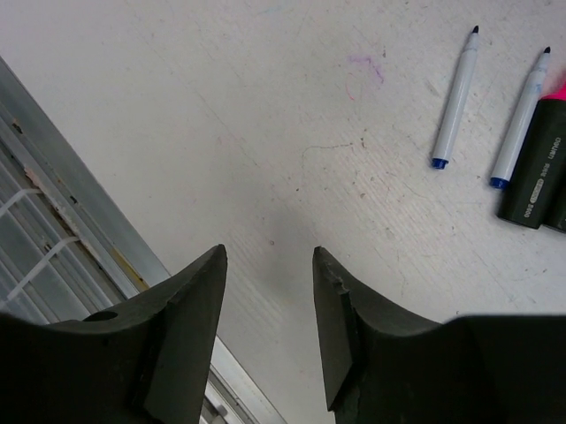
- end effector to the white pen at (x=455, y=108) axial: 103 millimeters
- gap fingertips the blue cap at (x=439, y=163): 128 millimeters
